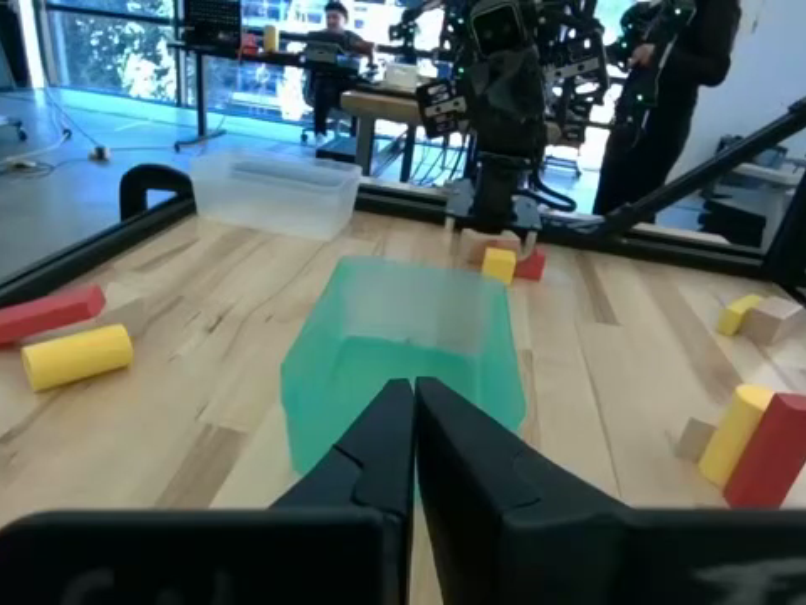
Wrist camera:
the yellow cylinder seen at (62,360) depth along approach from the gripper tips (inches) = 8.3
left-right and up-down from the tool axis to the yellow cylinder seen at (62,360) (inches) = left: 7.8, down: 3.6
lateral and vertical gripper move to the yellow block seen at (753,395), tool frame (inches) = right: 8.6, down: 4.0
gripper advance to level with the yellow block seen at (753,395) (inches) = 7.3
